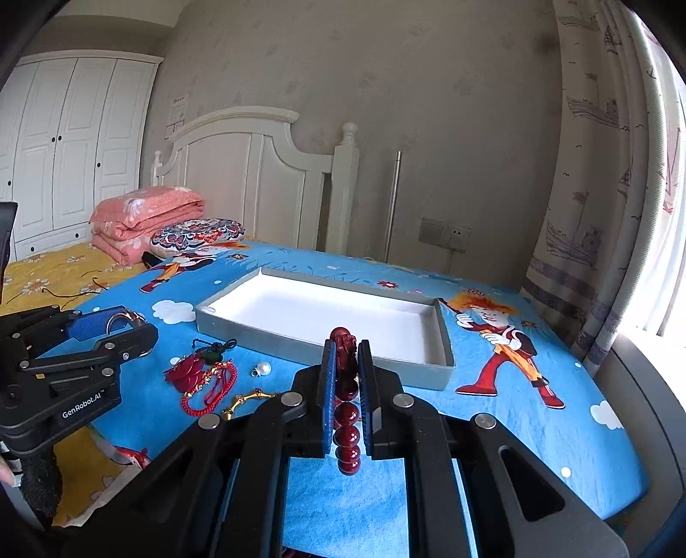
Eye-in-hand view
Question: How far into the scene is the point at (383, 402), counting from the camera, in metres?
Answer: 0.077 metres from the camera.

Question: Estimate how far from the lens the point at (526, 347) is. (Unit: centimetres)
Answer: Depth: 32.7 centimetres.

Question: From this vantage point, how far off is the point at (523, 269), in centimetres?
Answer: About 77.5 centimetres.

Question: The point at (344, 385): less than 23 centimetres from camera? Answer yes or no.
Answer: Yes.

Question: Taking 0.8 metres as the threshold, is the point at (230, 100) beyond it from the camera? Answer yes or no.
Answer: Yes.

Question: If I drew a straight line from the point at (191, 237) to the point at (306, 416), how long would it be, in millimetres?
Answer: Estimated: 860 millimetres.

